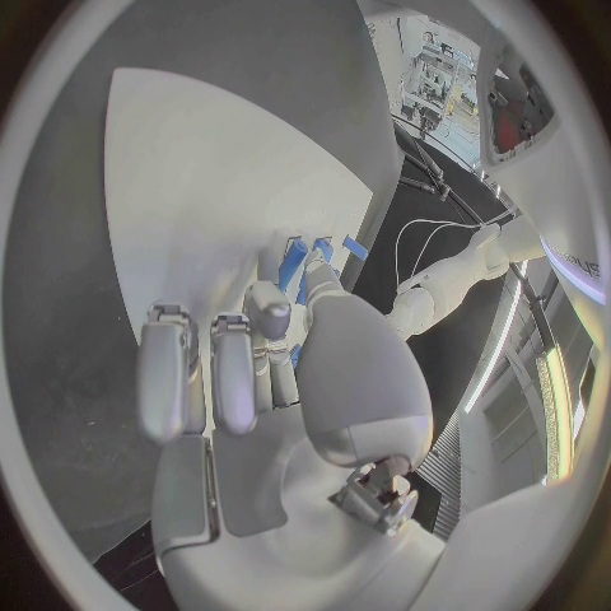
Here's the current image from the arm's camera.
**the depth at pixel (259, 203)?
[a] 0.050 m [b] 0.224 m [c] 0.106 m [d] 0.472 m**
c

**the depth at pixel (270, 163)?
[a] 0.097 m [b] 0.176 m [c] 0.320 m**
a

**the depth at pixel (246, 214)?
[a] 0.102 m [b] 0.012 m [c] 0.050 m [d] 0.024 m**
a

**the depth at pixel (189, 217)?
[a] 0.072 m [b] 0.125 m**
a

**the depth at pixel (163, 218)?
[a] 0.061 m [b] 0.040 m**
a

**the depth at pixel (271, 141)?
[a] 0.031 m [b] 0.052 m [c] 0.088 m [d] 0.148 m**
c

